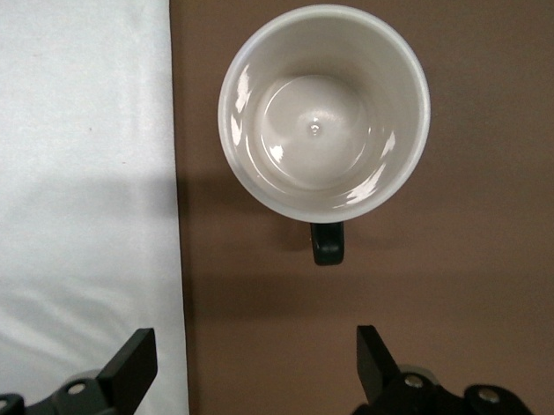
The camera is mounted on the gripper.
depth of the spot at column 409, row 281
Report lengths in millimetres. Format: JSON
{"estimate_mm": 252}
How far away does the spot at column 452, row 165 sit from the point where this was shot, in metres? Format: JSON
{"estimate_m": 0.236}
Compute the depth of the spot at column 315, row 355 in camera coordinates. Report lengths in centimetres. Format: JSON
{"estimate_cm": 26.8}
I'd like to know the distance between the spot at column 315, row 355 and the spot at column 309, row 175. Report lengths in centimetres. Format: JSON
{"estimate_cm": 14.2}
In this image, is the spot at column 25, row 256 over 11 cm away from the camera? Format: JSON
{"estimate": true}
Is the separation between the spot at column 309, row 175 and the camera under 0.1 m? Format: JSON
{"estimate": false}
